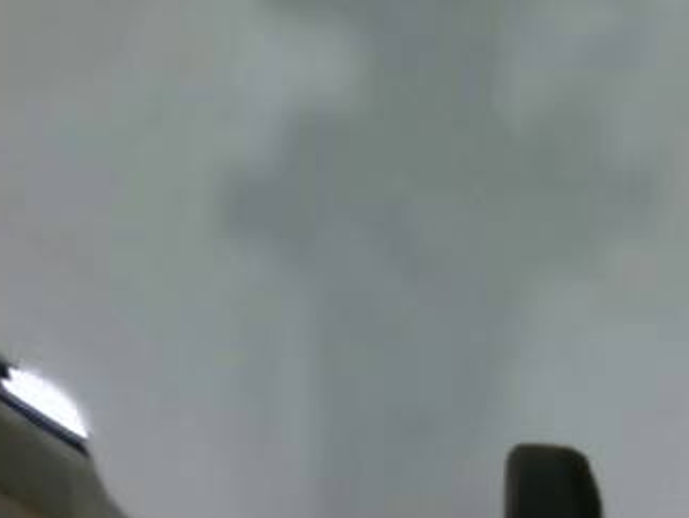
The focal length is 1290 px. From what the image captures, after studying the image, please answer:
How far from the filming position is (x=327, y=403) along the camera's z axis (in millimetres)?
512

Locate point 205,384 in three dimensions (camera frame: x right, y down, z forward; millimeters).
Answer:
(-54, 49, 507)

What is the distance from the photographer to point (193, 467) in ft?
1.68

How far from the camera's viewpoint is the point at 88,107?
0.48 meters

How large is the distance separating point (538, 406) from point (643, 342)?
0.159 ft

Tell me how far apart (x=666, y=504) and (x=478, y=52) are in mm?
198

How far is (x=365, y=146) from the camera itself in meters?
0.49

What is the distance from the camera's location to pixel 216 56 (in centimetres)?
48.2

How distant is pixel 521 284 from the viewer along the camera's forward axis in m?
0.51

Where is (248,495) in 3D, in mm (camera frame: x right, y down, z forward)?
(-37, 93, 517)

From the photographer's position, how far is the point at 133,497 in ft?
1.68

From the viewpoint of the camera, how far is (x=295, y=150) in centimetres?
49.1

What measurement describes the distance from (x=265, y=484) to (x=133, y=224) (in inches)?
4.53

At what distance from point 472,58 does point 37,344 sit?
0.649 ft

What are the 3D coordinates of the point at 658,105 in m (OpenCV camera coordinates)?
(0.121, -0.059, 0.497)

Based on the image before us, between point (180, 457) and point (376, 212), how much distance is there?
122 mm

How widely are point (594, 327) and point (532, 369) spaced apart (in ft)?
0.10

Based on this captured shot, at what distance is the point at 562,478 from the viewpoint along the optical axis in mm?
115
